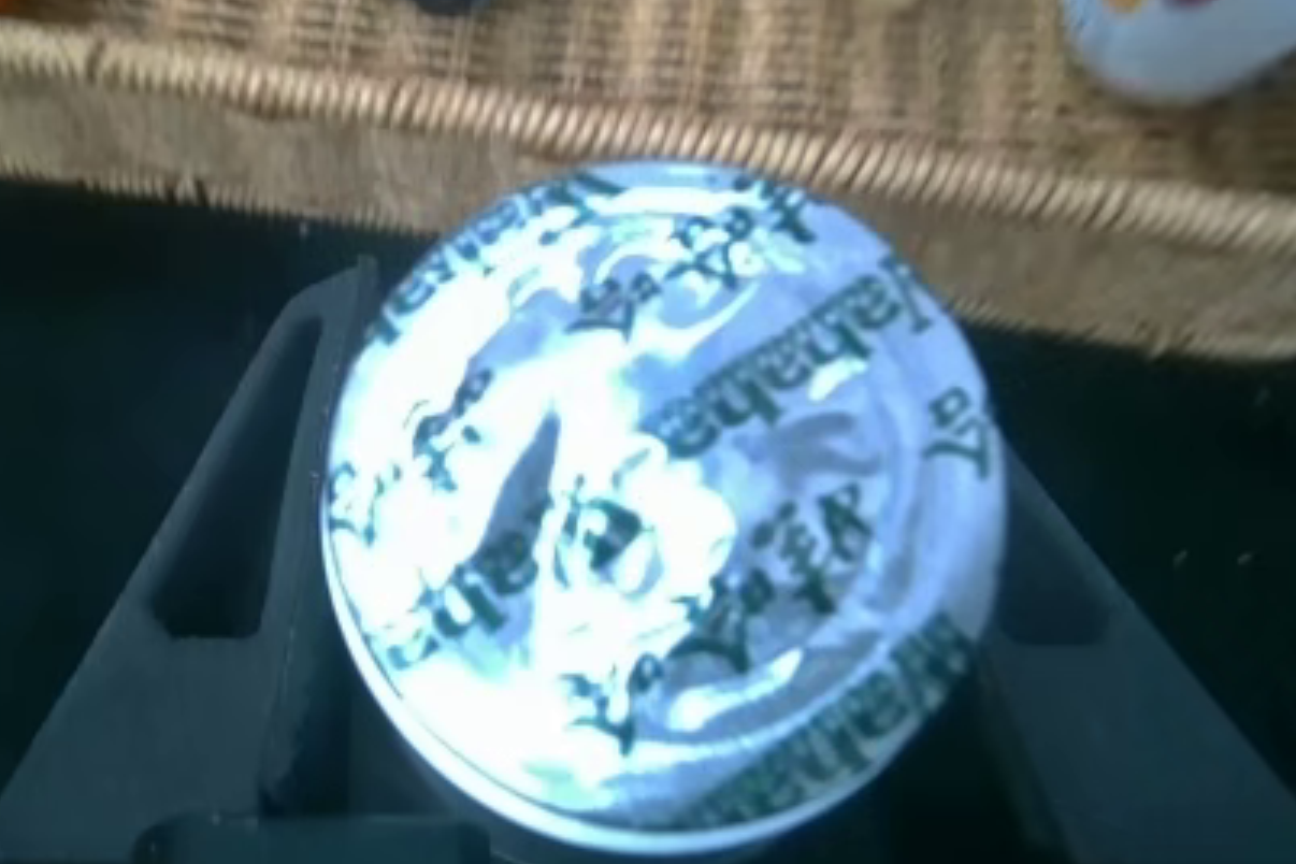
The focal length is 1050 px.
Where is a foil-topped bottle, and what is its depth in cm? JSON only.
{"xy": [662, 498], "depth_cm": 7.6}
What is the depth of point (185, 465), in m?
0.235
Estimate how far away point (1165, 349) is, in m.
0.236
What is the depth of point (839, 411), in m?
0.082
